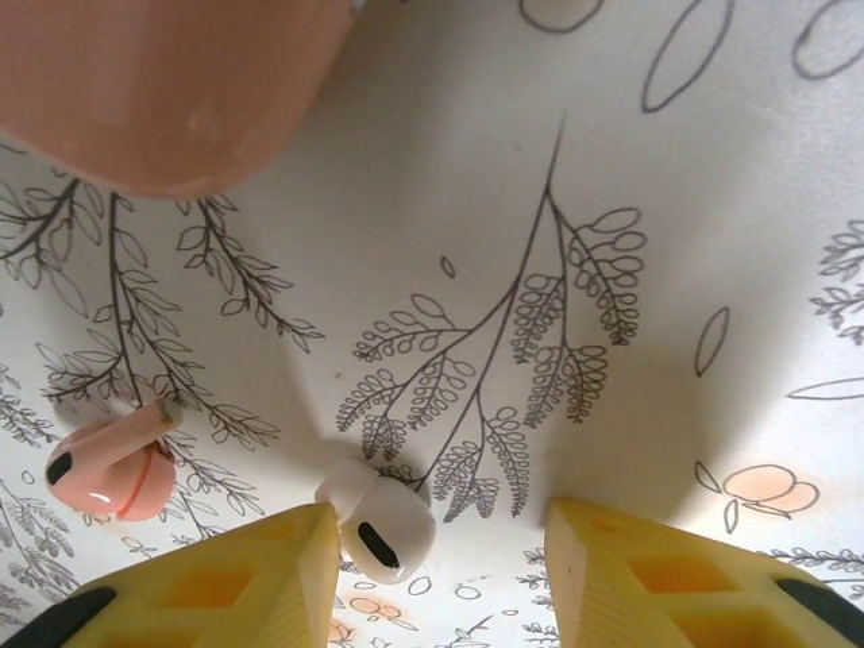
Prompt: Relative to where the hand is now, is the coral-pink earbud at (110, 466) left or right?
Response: left

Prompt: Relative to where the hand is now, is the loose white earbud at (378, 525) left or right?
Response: left

